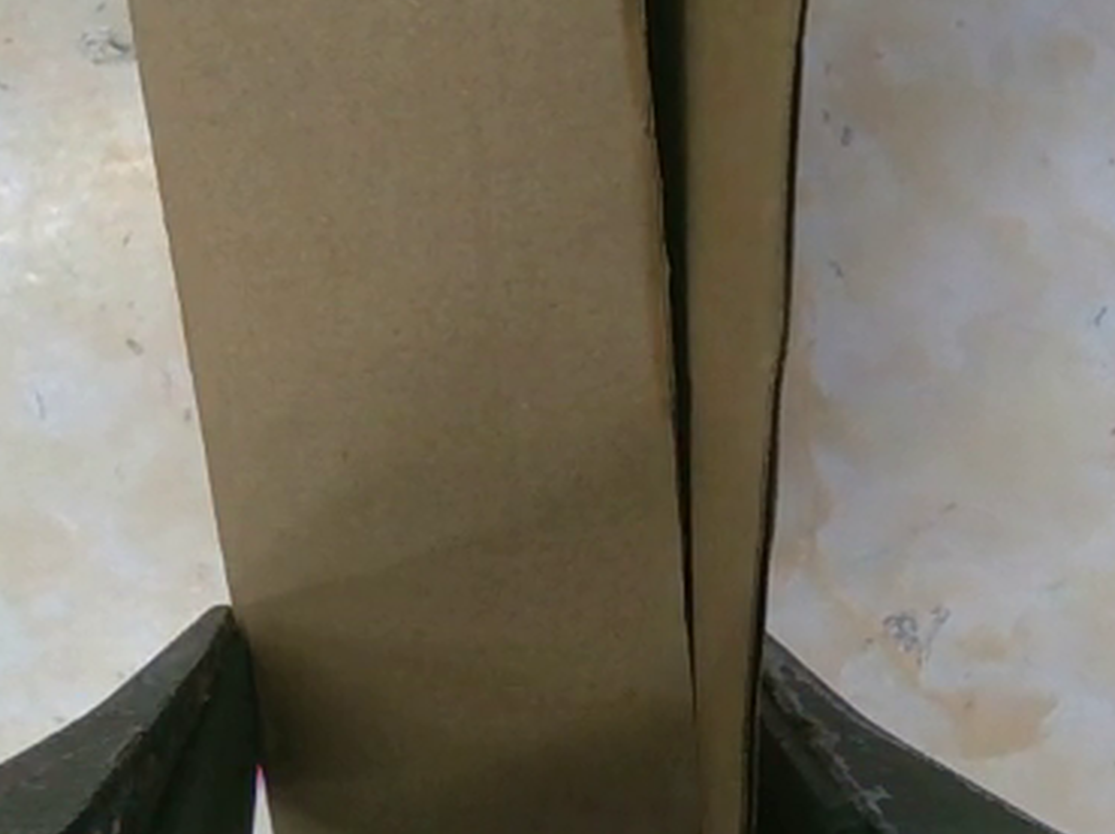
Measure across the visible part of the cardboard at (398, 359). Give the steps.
Physical span: about 4.7 cm
Edge pixels: (193, 376), (668, 337)
Span in the image = sqrt((668 - 193)^2 + (376 - 337)^2) = 477 px
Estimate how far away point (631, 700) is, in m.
0.125
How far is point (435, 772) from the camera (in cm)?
13.3
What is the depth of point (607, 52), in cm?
11.1
